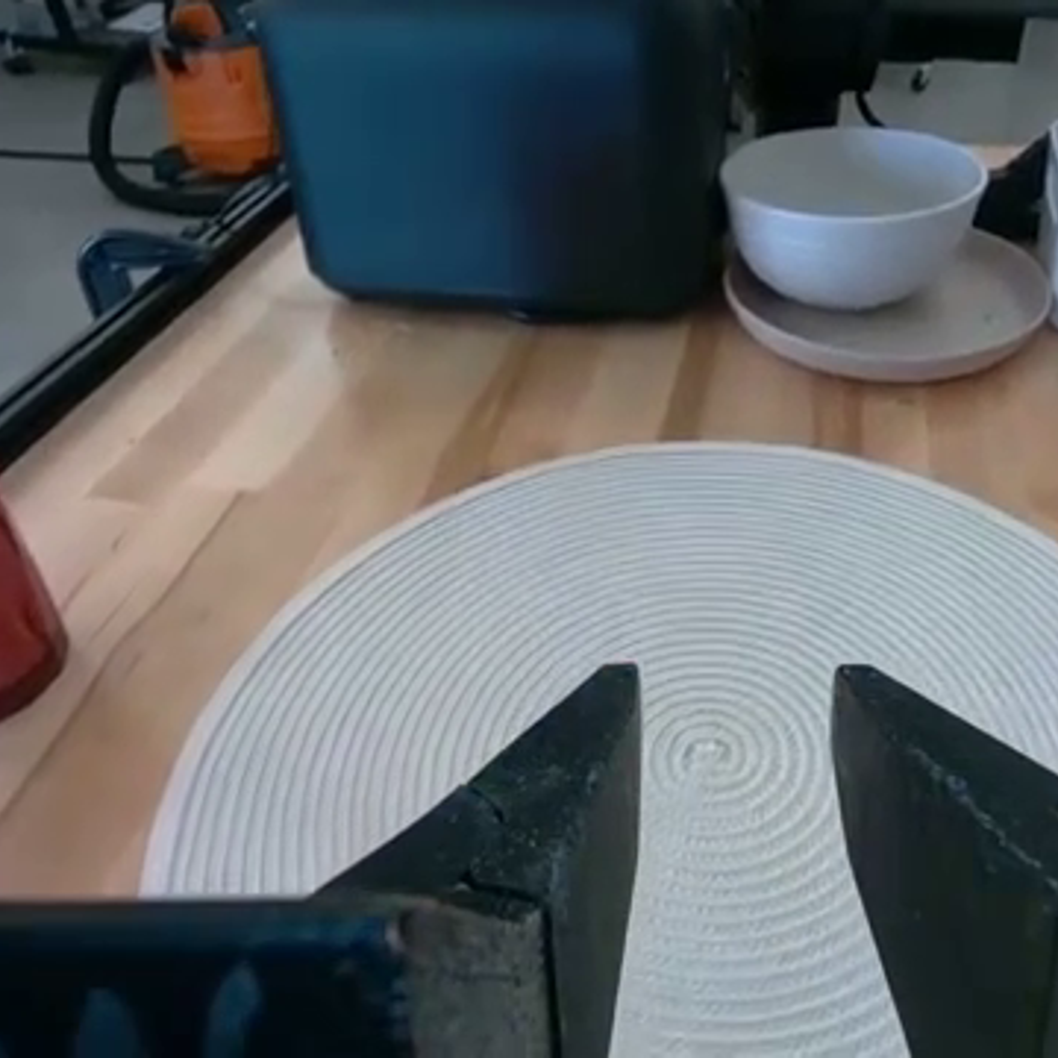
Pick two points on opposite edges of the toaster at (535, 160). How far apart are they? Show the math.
True span ≈ 24.0 cm
Endpoints: (283, 160), (718, 160)
Span in pixels = 718 − 283 = 435 px
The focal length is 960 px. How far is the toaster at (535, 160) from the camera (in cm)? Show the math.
Distance from the camera = focal length × true span ÷ span in pixels = 960 × 24.0 ÷ 435 = 53.0 cm
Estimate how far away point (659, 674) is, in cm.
35.7
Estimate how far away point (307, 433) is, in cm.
48.6
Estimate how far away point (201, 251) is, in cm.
60.9
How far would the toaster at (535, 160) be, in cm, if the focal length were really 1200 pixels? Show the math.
Distance from the camera = focal length × true span ÷ span in pixels = 1200 × 24.0 ÷ 435 = 66.2 cm
